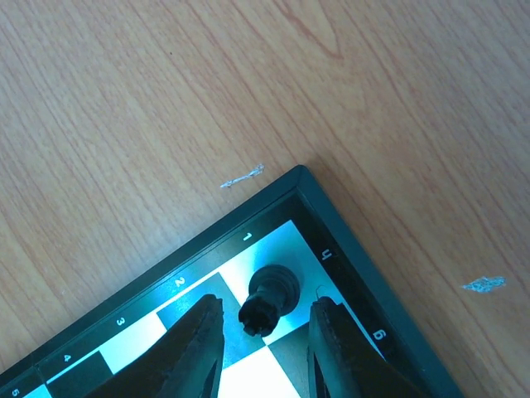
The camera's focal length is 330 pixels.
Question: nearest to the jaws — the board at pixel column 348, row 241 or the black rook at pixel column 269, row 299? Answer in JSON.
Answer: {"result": "black rook"}

